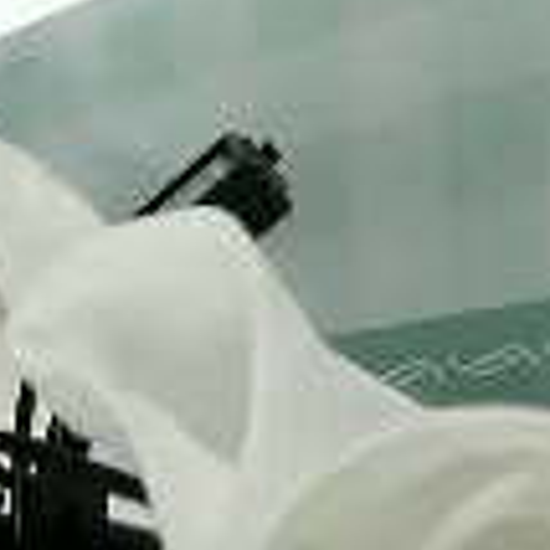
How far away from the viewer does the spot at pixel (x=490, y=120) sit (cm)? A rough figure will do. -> approximately 47 cm
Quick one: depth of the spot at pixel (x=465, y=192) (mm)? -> approximately 467 mm
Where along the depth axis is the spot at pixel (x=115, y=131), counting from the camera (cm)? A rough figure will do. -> approximately 56 cm
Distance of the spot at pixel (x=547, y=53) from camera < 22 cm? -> nope
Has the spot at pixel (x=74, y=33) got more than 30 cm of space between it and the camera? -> yep
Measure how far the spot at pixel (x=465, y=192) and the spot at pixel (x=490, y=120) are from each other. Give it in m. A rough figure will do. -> approximately 0.03 m
